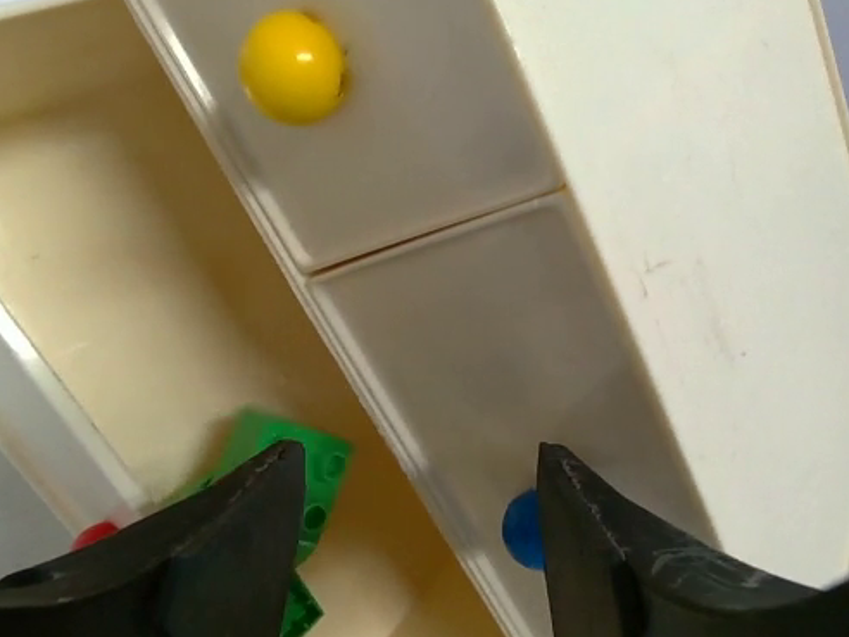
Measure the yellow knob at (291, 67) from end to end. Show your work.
Physical span ≈ 1.9 cm
Edge pixels: (238, 67), (347, 67)
Span in the image = 347 − 238 = 109 px
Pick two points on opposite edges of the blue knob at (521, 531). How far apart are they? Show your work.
Physical span ≈ 1.6 cm
Edge pixels: (517, 495), (526, 566)
Span in the image = √((526 − 517)² + (566 − 495)²) = 72 px
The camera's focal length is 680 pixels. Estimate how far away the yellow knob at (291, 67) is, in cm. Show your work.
Depth = focal length × physical span / span in the image = 680 × 1.9 / 109 = 11.9 cm
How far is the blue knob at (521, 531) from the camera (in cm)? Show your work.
Depth = focal length × physical span / span in the image = 680 × 1.6 / 72 = 15.1 cm
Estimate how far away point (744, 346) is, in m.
0.152
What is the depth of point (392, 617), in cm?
27.0
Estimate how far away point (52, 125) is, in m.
0.192
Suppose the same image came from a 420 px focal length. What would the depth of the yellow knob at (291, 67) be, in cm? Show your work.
Depth = focal length × physical span / span in the image = 420 × 1.9 / 109 = 7.3 cm
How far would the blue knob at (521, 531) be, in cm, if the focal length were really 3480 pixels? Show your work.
Depth = focal length × physical span / span in the image = 3480 × 1.6 / 72 = 77.3 cm
